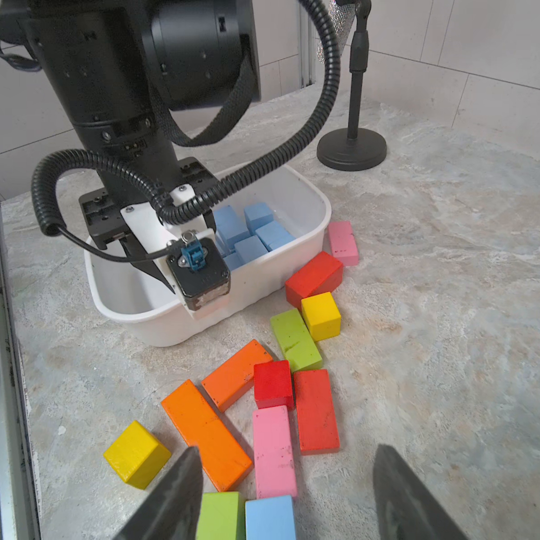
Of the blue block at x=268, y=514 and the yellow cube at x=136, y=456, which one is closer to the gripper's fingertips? blue block
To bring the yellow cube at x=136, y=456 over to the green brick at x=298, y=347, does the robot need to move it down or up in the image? up
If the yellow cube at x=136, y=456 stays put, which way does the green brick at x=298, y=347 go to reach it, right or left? left
